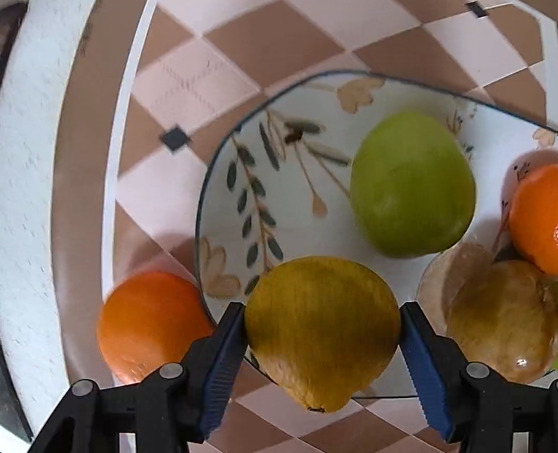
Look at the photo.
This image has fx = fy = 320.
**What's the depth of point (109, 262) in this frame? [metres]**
That's 0.168 metres.

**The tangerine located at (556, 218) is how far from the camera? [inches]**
Depth: 4.3 inches.

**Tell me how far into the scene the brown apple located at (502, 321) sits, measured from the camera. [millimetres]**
107 millimetres, roughly.

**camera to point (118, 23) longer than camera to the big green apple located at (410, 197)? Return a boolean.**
true

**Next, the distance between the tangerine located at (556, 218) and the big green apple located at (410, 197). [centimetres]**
~8.4 centimetres

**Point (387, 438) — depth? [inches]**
The camera is 7.0 inches from point (387, 438).

